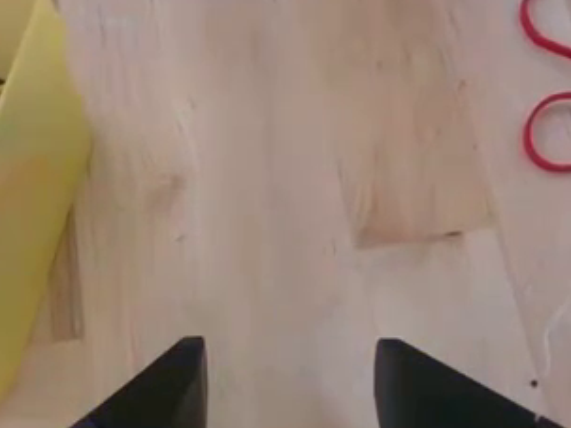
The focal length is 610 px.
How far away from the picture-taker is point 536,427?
7.3 cm

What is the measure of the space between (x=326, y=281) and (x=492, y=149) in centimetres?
6.9

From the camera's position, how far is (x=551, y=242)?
19.2 cm

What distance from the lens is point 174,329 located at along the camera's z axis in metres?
0.184

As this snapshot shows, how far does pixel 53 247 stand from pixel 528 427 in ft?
0.513

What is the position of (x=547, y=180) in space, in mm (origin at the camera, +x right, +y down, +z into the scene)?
(82, -10, 199)

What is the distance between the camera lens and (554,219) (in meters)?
0.194

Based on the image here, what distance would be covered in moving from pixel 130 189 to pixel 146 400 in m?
0.132

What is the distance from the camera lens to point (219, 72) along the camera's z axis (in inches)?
8.47

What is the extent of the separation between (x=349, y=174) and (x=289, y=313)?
0.050 metres

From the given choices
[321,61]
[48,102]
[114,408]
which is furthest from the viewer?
[321,61]

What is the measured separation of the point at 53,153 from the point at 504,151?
0.461ft

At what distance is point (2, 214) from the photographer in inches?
5.99

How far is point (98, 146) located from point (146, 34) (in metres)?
0.046

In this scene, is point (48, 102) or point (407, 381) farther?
point (48, 102)

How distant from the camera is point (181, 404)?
0.251 ft

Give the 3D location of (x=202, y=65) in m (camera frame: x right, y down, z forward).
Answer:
(-0.030, -0.052, 0.216)

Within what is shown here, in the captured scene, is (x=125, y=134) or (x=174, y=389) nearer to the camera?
(x=174, y=389)

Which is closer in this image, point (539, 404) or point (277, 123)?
point (539, 404)

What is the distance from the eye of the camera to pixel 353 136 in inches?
8.09

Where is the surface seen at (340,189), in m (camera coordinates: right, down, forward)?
(0.017, -0.008, 0.199)

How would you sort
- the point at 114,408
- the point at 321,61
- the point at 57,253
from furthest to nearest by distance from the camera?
the point at 321,61 > the point at 57,253 > the point at 114,408

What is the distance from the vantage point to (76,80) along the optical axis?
0.706 feet
